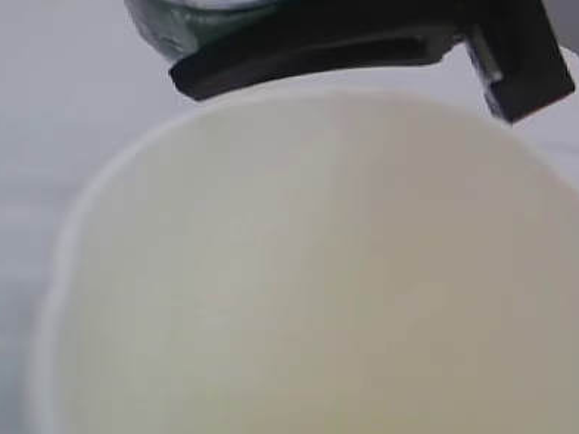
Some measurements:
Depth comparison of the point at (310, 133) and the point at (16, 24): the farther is the point at (16, 24).
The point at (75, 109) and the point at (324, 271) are 269 mm apart.
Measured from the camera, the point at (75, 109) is 361 mm away.
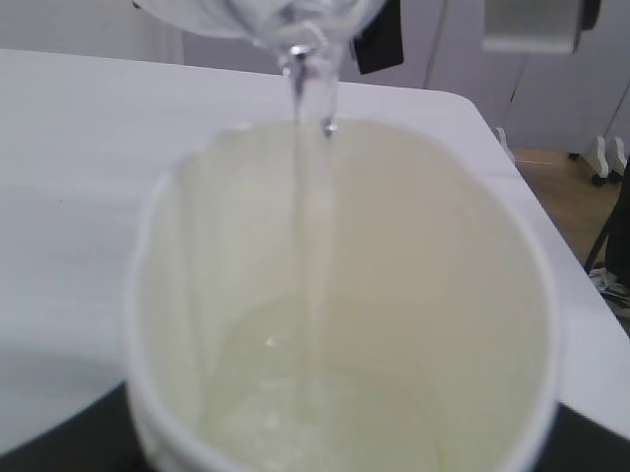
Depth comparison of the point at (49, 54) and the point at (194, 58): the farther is the point at (194, 58).
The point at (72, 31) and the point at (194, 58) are 598 mm apart.
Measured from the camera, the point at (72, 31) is 804 mm away.
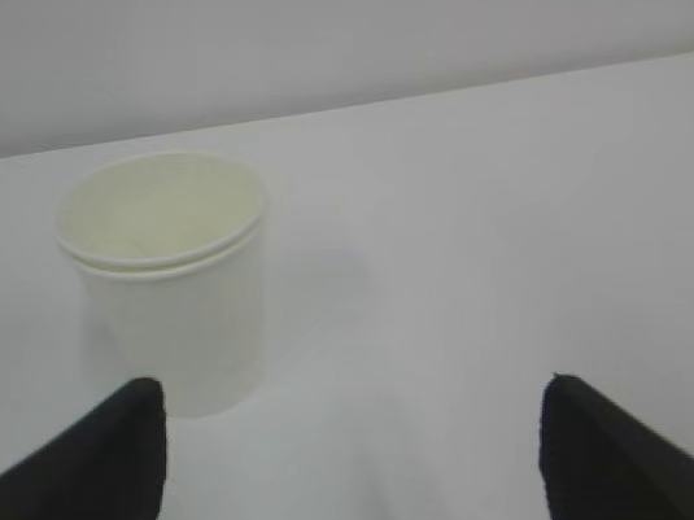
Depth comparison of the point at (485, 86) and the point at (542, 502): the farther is the point at (485, 86).
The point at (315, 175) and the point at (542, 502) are 239 mm apart.
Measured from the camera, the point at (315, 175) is 398 mm away.
